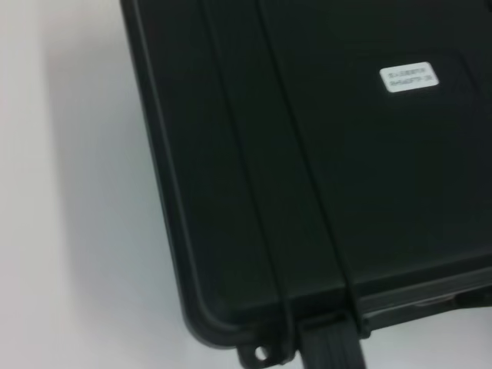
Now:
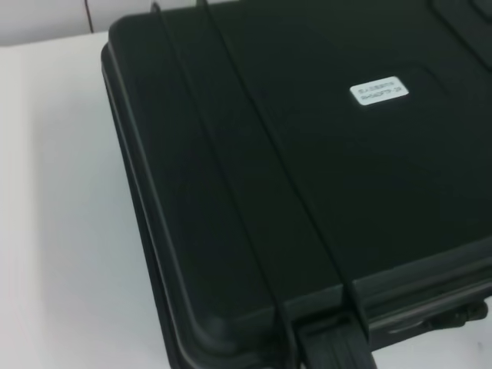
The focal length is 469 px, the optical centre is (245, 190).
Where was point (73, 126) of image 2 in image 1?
[89, 69]
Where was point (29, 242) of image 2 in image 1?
[36, 189]
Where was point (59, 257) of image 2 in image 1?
[68, 208]
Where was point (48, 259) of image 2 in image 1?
[55, 209]
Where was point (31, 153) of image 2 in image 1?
[42, 94]
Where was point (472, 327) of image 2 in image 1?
out of view
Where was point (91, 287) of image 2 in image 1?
[101, 242]
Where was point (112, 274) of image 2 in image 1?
[124, 230]
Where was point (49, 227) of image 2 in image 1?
[58, 175]
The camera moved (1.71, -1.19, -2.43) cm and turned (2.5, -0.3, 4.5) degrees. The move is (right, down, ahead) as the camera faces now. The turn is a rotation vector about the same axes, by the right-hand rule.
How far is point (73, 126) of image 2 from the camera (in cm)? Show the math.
Same point in image 1: (89, 69)
Lens distortion: small
Without the rotation = (89, 69) rotated by (-2.5, 0.3, -4.5) degrees = (85, 103)
Parallax in y = 103 − 126 = -23 px
Pixels from centre = 103 − 190 = -87 px
Depth = (focal length × move down − pixels from centre × move ahead) ÷ parallax = (469 × (-1.19) − (-87) × (-2.43)) ÷ (-23) = (-558.11 − 211.41) ÷ (-23) = -769.52 ÷ (-23) = 33.5 cm
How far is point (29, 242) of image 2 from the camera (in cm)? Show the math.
Same point in image 1: (36, 189)
Lens distortion: small
Without the rotation = (36, 189) rotated by (-2.5, 0.3, -4.5) degrees = (40, 226)
Parallax in y = 226 − 242 = -16 px
Pixels from centre = 226 − 190 = 36 px
Depth = (focal length × move down − pixels from centre × move ahead) ÷ parallax = (469 × (-1.19) − 36 × (-2.43)) ÷ (-16) = (-558.11 − (-87.48)) ÷ (-16) = -470.63 ÷ (-16) = 29.4 cm
